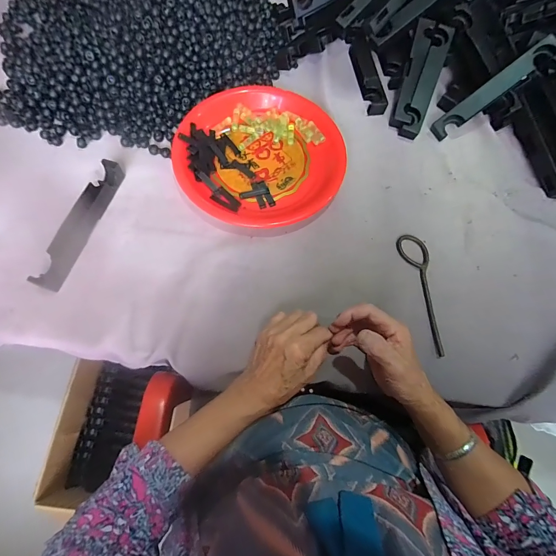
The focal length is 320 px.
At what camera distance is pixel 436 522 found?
0.863 ft

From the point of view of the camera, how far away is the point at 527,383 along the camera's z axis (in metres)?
0.420

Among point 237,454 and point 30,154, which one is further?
point 30,154

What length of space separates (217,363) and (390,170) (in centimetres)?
40.3

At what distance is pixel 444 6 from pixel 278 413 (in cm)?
71.4

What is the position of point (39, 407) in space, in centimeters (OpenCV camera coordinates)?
(-79.1, 42.9, 105.7)

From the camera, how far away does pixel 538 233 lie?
491 mm

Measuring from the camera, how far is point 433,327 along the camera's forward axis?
433mm

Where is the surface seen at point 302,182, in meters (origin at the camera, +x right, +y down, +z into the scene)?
(0.039, -0.151, 0.503)

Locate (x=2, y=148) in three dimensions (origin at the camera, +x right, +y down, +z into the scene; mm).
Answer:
(-425, -200, 493)

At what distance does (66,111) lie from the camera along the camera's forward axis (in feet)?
1.653

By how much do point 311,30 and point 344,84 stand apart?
11.7 cm

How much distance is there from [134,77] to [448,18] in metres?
0.532

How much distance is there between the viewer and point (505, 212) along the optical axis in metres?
0.504

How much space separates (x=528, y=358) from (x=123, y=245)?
1.888 ft

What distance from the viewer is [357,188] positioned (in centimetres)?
49.8

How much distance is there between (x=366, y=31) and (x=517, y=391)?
62.8cm

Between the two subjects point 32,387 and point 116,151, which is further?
point 32,387

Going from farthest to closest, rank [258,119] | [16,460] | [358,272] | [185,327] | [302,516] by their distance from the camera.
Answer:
[16,460]
[258,119]
[358,272]
[185,327]
[302,516]

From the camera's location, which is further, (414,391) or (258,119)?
(258,119)

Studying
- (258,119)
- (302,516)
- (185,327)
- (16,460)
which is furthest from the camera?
(16,460)

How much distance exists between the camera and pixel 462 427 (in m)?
0.359

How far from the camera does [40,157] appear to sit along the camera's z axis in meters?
0.489
